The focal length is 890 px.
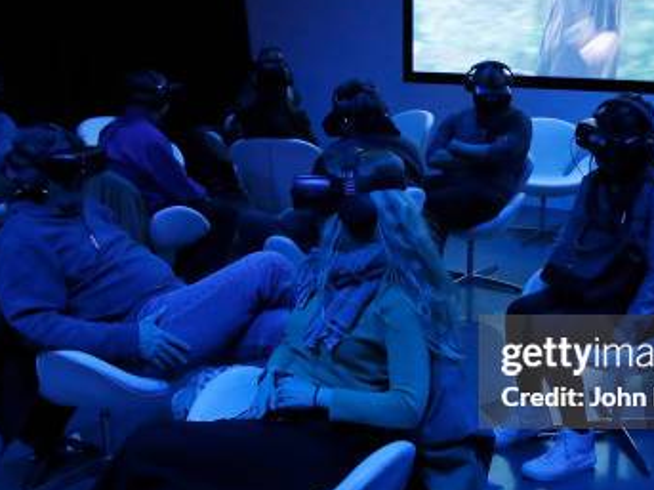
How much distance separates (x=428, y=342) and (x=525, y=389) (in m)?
1.49

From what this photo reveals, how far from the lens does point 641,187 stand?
112 inches

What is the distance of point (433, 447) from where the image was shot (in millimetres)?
1932

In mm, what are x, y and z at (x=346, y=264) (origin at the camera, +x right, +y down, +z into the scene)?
(43, 42, 1987)

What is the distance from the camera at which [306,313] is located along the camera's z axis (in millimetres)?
2098

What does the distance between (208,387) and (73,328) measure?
46 cm

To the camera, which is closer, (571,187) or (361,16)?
(571,187)

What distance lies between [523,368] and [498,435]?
27 cm

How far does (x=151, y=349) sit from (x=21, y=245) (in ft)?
1.51

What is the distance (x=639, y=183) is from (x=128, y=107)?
2204 mm

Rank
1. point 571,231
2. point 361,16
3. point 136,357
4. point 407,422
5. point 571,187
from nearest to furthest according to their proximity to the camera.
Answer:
point 407,422 → point 136,357 → point 571,231 → point 571,187 → point 361,16

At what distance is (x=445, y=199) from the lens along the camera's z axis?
4268mm

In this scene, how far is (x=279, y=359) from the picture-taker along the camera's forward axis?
2131mm

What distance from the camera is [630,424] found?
3188 millimetres

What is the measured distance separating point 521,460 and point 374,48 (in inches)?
181

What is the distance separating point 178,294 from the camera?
261 cm

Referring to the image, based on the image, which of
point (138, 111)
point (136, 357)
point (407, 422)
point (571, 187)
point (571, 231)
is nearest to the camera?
point (407, 422)

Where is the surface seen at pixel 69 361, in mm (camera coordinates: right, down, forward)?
(-656, 297, 2318)

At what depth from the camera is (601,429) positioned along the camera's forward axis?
3.16 m

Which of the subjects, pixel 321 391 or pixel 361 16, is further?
pixel 361 16

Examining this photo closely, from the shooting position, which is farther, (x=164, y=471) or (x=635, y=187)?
(x=635, y=187)

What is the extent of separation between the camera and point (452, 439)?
1940 mm

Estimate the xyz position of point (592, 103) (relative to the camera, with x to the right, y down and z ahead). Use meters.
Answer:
(1.83, -0.98, 6.08)
